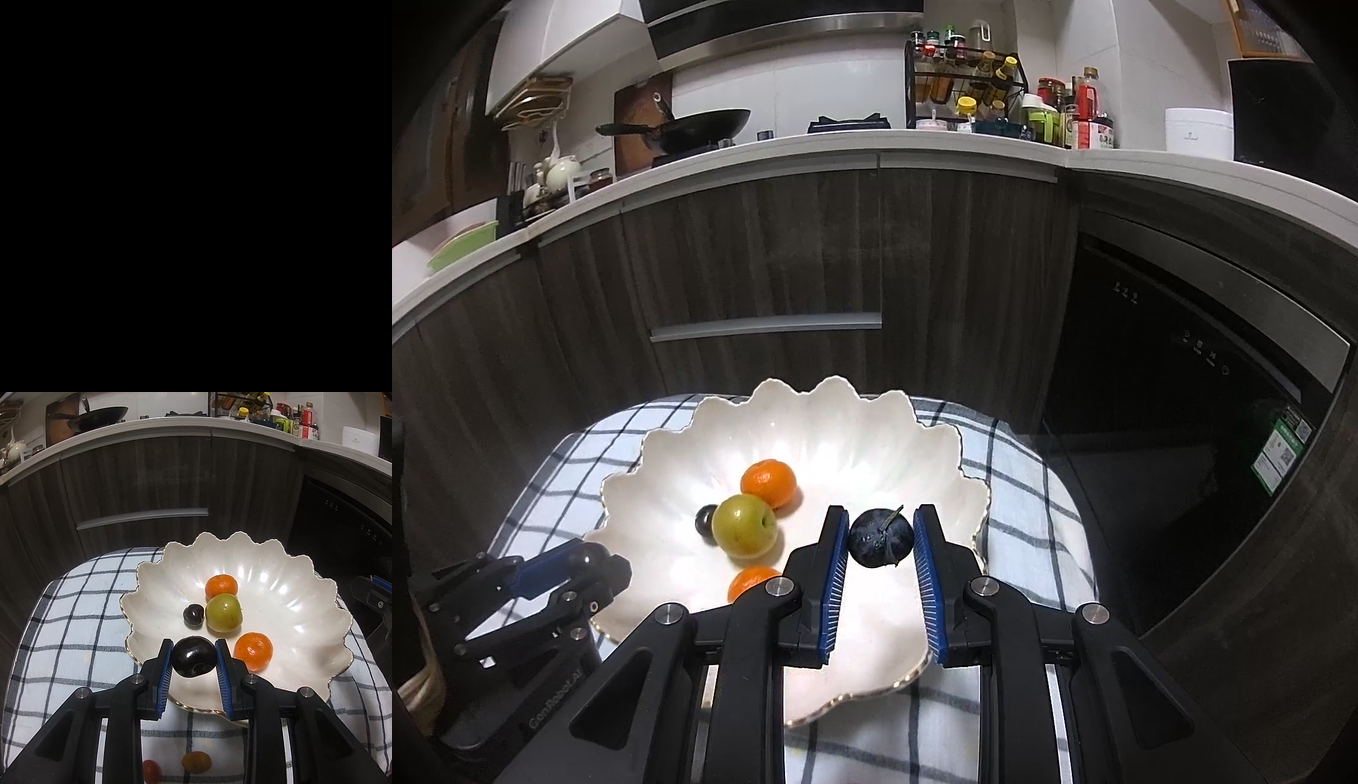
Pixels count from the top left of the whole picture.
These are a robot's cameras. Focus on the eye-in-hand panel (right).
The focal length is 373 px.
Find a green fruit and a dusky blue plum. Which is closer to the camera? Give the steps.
Green fruit: pixel (744, 524), depth ≈ 23.3 cm
Dusky blue plum: pixel (880, 535), depth ≈ 11.6 cm
Depths: 11.6 < 23.3
Closer: dusky blue plum
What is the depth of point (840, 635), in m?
0.207
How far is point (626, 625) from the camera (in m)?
0.162
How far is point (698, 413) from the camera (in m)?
0.313
